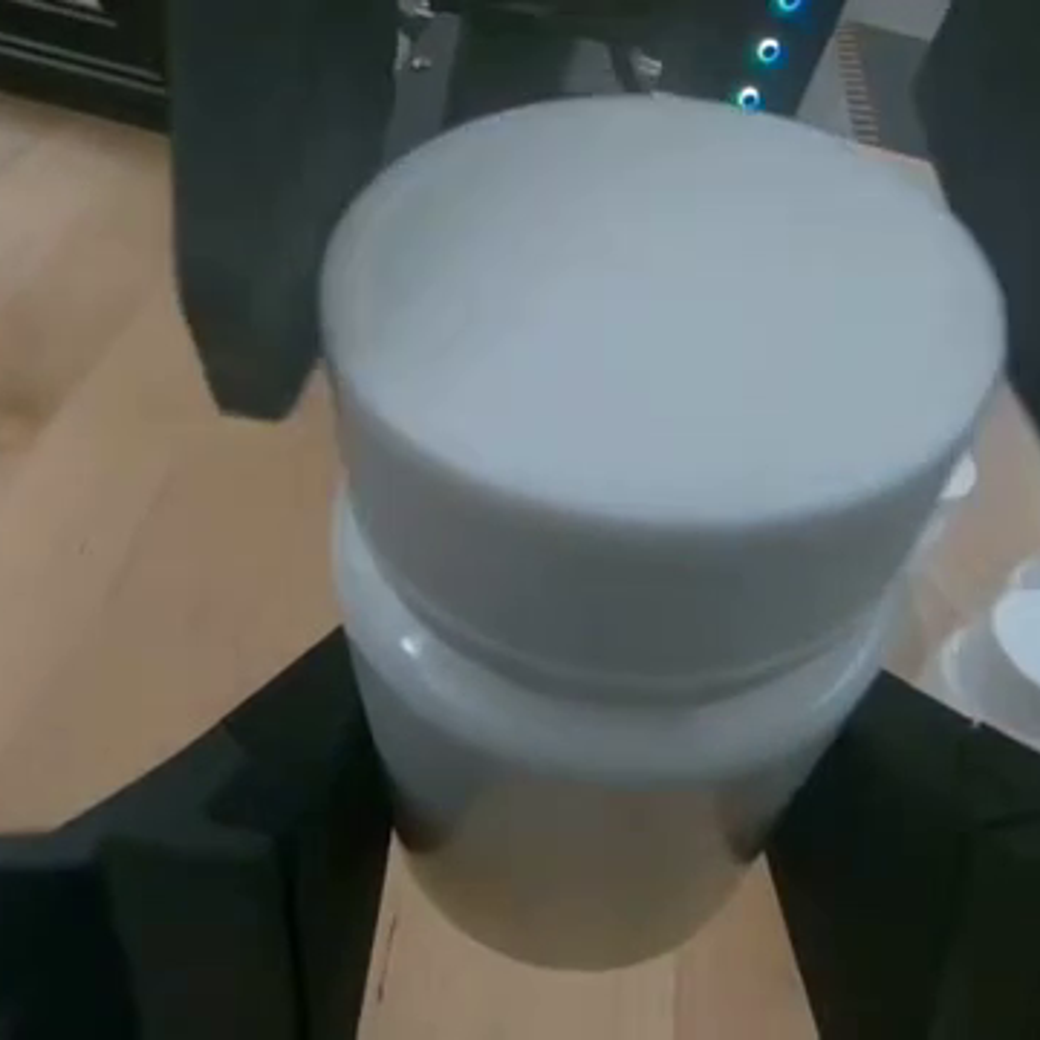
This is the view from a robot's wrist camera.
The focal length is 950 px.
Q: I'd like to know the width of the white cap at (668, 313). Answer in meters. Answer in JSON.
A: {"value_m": 0.032}
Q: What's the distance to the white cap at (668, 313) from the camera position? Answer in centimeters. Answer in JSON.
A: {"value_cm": 4.9}
